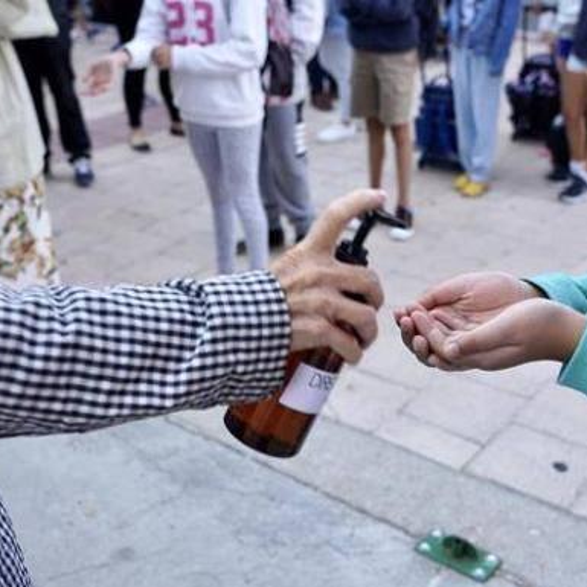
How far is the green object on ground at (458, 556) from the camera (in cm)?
258.0
